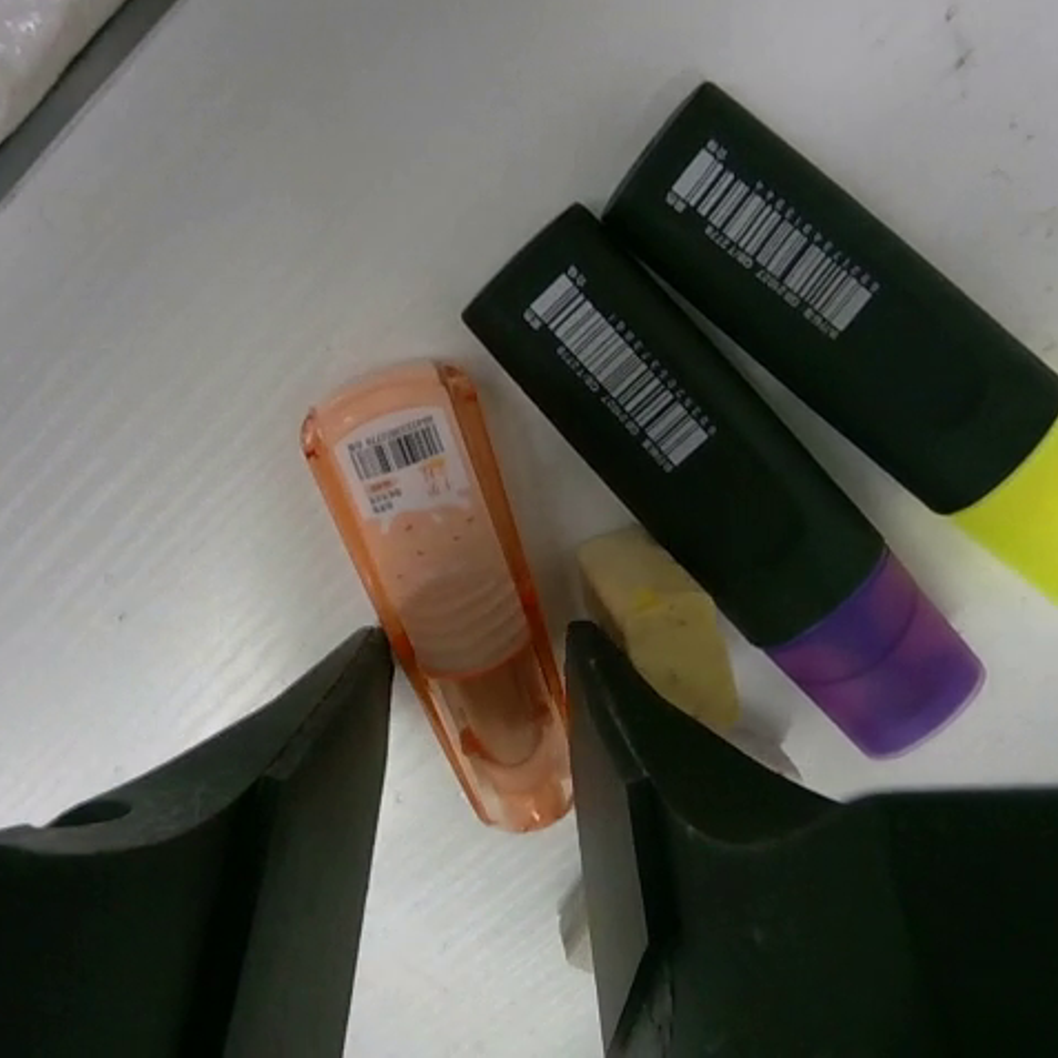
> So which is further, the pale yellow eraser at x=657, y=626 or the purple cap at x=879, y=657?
Looks like the purple cap.
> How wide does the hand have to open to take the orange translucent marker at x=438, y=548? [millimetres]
24 millimetres wide.
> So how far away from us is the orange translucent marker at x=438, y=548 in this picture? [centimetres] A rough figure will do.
13 centimetres, roughly.
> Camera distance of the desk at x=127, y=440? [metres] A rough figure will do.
Somewhere near 0.14 metres.
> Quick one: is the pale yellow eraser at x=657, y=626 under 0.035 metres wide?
Yes
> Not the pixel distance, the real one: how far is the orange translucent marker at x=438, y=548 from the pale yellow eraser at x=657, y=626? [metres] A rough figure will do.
About 0.03 metres.
